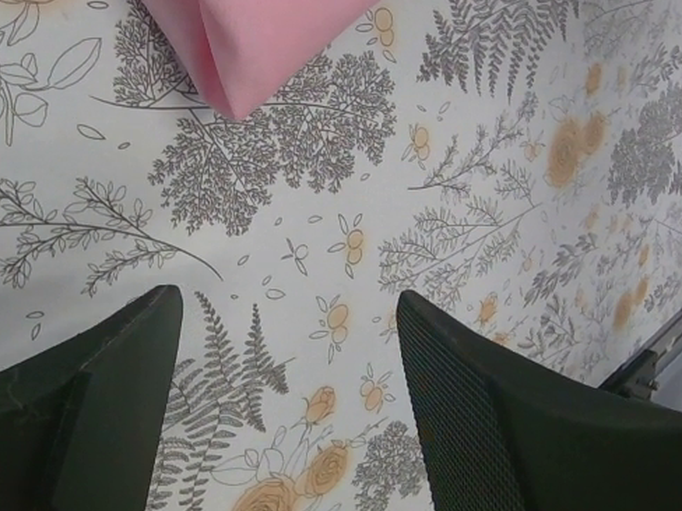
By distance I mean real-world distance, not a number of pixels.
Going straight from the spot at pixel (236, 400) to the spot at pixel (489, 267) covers 18 centimetres.
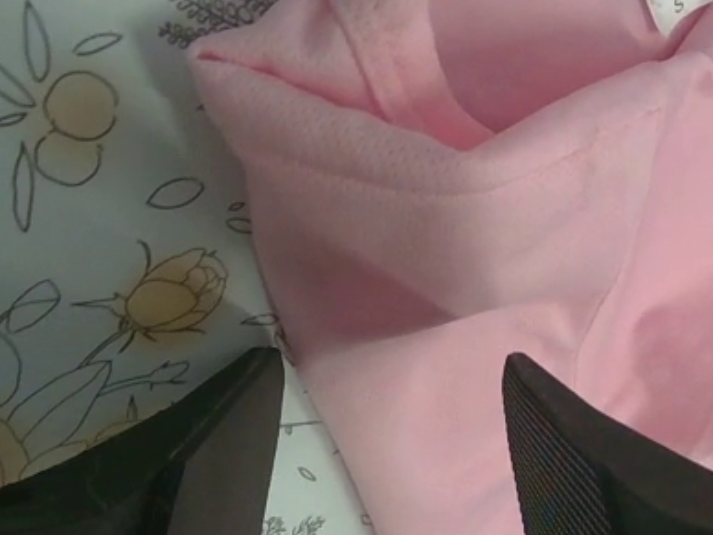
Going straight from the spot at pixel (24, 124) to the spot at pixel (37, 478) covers 5 centimetres.
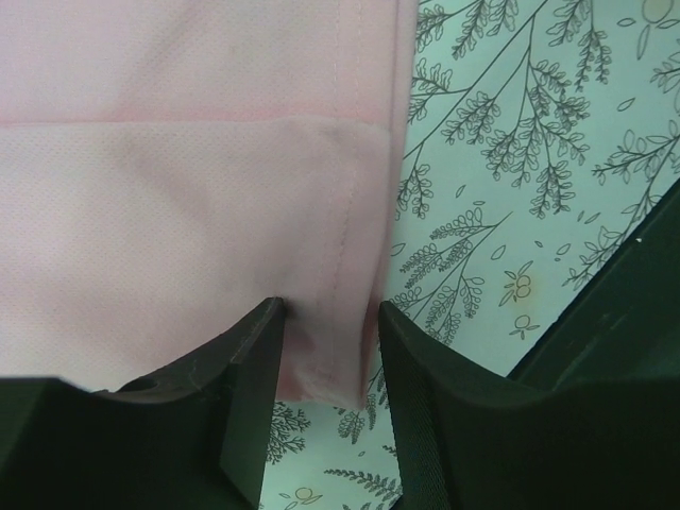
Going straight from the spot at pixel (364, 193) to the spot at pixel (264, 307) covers 5 centimetres.
